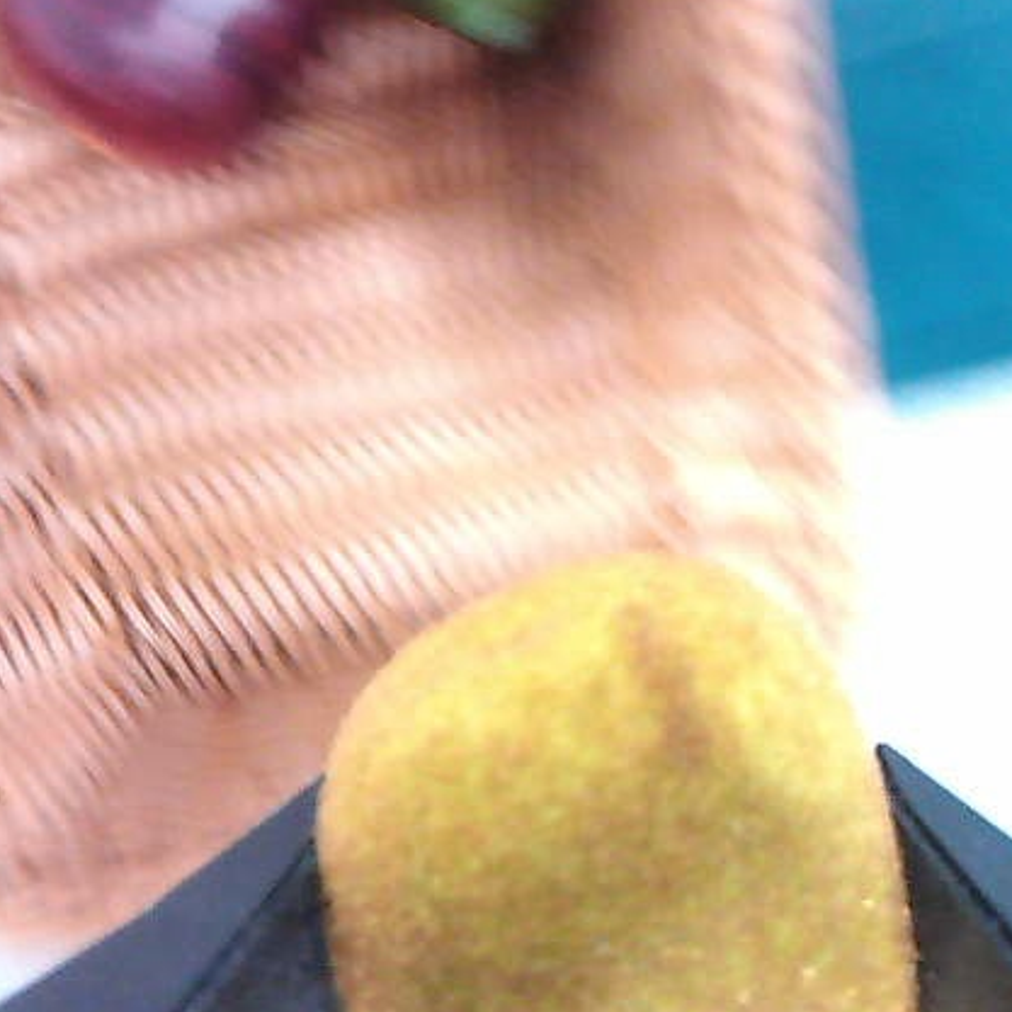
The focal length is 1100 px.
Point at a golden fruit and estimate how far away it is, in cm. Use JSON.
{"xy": [610, 831], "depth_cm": 8.7}
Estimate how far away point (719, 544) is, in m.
0.247
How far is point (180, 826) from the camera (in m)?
0.225
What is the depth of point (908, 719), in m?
0.284
